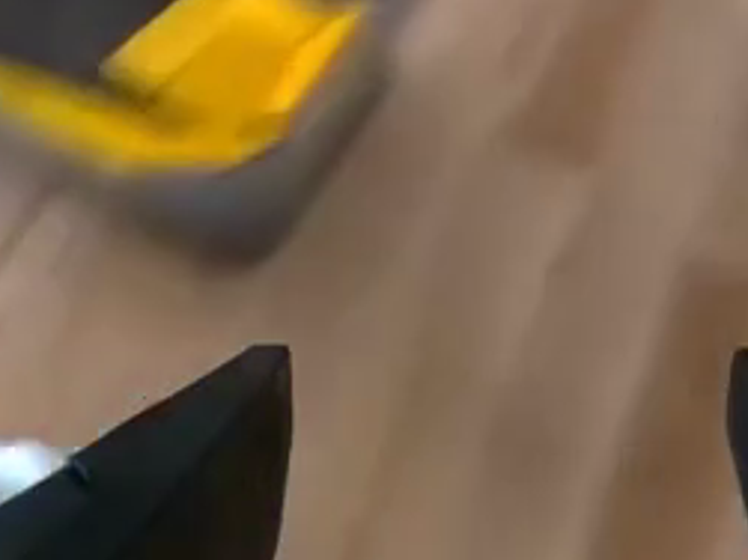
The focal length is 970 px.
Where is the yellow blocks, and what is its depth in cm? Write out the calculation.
Position in the image: (180, 72)
Opposite edges: (45, 141), (363, 5)
Span in pixels = sqrt((363 - 45)^2 + (141 - 5)^2) = 346 px
Real span ≈ 12.5 cm
Depth = focal length * real span / span in pixels = 970 * 12.5 / 346 = 35.0 cm
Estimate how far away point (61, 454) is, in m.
0.305
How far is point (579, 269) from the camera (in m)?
0.351
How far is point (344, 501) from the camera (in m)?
0.305
